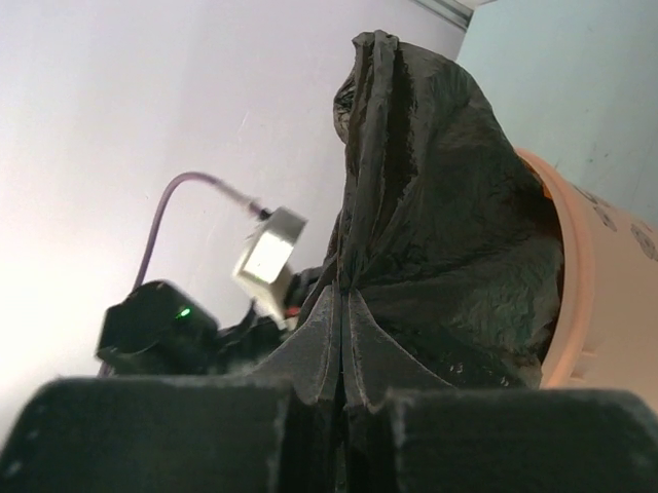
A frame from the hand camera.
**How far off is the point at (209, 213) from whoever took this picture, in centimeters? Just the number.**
80.3

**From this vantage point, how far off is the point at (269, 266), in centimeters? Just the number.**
30.6

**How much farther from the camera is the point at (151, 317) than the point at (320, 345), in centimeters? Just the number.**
20.5

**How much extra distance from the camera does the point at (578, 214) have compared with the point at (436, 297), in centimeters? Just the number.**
9.0

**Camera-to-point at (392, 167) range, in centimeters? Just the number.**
16.3

